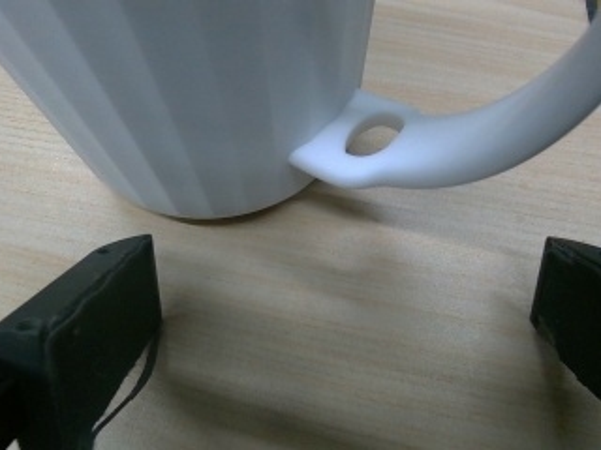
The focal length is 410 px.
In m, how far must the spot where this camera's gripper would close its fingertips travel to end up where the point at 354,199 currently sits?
0.015

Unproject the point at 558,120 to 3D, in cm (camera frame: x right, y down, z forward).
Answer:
(3.5, -1.4, 5.4)

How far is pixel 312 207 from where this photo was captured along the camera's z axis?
0.380ft

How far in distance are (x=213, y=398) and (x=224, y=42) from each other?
0.074 m

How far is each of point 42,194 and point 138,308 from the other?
66 millimetres

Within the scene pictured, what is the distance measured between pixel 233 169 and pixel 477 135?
0.162 ft

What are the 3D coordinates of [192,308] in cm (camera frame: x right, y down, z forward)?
(-2.7, 2.1, 10.3)

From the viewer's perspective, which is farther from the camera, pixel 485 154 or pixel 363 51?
pixel 363 51

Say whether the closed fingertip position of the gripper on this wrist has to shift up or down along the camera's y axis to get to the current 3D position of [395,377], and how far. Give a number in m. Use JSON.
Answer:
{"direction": "down", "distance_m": 0.029}

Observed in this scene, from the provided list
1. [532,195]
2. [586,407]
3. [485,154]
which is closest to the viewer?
[485,154]

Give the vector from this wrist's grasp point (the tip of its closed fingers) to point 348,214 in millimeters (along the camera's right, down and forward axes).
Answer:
(3, -9, 2)

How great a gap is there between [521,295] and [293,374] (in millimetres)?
61

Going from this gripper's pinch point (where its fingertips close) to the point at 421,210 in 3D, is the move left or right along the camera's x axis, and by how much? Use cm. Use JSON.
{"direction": "right", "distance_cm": 2.3}

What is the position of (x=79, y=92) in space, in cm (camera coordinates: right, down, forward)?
(-3.7, -2.2, 6.9)

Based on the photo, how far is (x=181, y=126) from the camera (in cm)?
7.5

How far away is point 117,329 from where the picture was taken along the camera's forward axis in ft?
0.231

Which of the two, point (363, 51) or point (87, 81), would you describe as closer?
point (87, 81)

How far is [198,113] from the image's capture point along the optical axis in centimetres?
7.3

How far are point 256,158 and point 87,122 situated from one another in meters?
0.033

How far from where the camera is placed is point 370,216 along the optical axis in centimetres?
11.4

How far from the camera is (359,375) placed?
9.4 centimetres

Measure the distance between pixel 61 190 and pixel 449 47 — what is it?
137 millimetres

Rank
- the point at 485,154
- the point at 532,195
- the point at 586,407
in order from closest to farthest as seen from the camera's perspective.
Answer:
the point at 485,154
the point at 586,407
the point at 532,195

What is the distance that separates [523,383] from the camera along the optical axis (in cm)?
9.3

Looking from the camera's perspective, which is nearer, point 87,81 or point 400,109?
point 87,81

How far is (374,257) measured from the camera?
0.355 ft

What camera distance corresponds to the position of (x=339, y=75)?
0.085 meters
